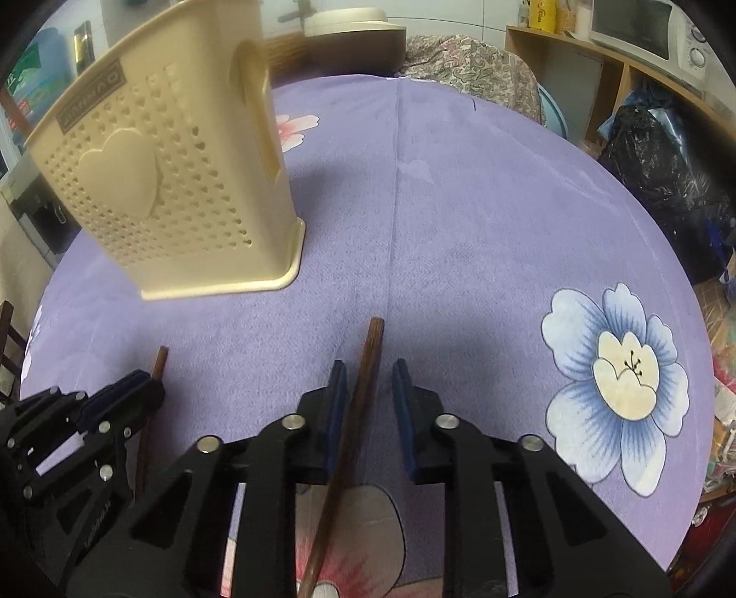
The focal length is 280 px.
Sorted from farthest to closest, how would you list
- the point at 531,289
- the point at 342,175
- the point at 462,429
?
the point at 342,175
the point at 531,289
the point at 462,429

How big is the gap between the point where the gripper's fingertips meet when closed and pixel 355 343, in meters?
0.02

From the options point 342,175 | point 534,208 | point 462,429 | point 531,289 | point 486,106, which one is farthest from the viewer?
point 486,106

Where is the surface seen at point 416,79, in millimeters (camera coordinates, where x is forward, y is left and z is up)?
(385, -85, 383)

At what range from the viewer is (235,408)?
122mm

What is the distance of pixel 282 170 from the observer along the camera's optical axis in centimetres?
14.4

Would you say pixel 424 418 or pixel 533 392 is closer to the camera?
pixel 424 418

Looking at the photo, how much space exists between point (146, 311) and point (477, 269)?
8.93 inches

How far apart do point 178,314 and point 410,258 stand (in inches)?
6.04

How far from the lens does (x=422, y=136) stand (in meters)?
0.26

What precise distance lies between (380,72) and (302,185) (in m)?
0.51

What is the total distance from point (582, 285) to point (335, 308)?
158mm

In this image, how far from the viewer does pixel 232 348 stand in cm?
14.0

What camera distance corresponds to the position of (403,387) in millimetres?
99

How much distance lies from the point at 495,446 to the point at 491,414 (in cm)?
4.7

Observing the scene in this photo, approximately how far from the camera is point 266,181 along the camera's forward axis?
0.12 m

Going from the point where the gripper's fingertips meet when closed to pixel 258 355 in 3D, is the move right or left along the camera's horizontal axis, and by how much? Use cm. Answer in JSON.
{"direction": "left", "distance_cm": 5.9}

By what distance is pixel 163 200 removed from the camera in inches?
3.97

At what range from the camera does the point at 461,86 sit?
1.597 ft

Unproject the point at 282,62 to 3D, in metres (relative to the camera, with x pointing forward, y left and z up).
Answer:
(0.512, 0.221, 0.600)

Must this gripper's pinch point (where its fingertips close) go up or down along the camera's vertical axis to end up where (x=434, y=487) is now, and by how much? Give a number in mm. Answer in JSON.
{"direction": "down", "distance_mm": 44}

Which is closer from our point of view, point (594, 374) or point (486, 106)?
point (594, 374)

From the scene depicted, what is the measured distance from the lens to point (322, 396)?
0.10m

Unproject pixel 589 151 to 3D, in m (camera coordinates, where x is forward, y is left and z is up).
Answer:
(0.608, -0.705, 0.467)

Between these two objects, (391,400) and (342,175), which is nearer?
(391,400)

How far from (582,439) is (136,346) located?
271 millimetres

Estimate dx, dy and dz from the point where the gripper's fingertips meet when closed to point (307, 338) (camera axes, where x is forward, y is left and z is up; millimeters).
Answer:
(12, 33, 15)
